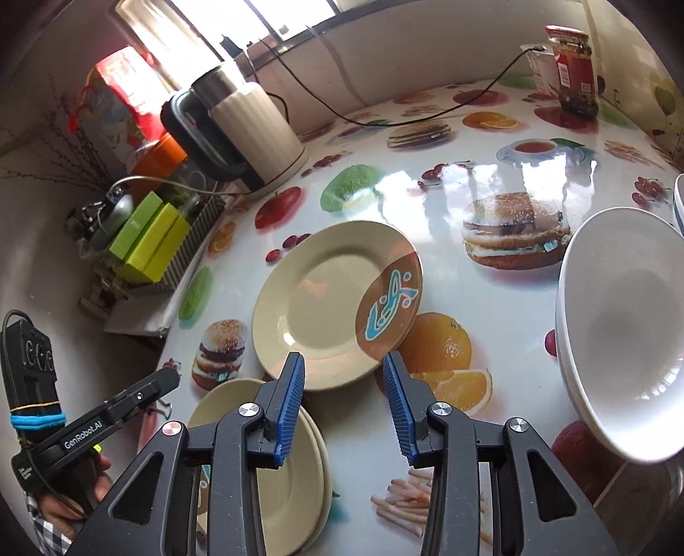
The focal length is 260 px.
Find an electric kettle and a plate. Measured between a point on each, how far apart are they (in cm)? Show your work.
Electric kettle: at (224, 120), depth ≈ 30.2 cm
Plate: at (340, 300), depth ≈ 20.5 cm
Gap across the image ≈ 31.1 cm
Depth gap = 30.2 − 20.5 = 9.7 cm
Distance = √(gap across the image² + depth gap²) = √(31.1² + 9.7²) = 32.6 cm
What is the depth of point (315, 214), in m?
0.303
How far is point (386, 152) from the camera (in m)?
0.310
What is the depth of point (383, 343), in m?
0.158
